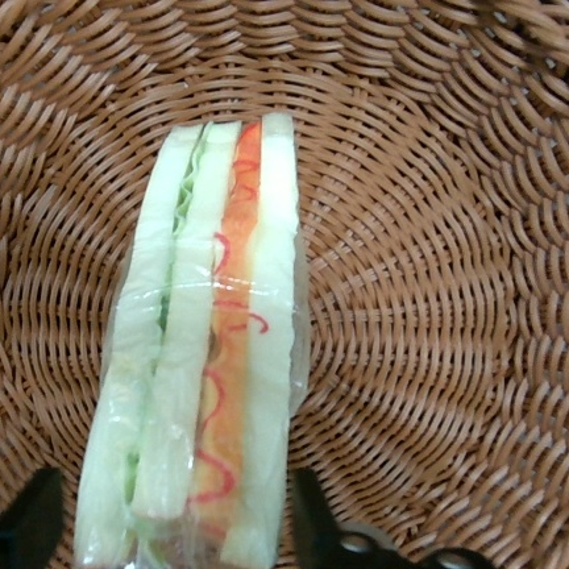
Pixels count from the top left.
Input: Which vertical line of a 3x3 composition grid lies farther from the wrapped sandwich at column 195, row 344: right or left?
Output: right
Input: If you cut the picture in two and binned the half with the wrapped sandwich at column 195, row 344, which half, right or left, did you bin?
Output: left
